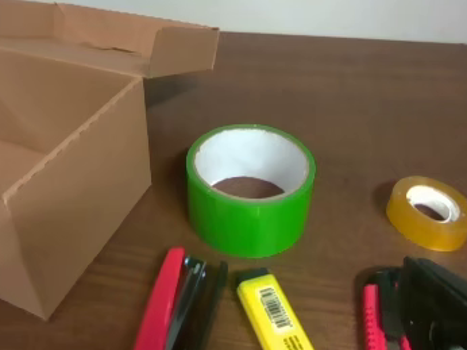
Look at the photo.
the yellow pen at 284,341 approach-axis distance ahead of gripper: 9.0 centimeters
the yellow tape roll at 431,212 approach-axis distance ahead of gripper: 19.2 centimeters
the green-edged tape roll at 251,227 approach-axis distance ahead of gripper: 15.4 centimeters
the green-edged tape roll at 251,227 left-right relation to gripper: right
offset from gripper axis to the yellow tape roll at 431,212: right: 17.5 centimeters; down: 12.6 centimeters
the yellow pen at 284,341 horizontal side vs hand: right
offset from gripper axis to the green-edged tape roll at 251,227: right: 3.7 centimeters; down: 10.9 centimeters
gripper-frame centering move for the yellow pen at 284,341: right: 4.9 centimeters; down: 13.3 centimeters
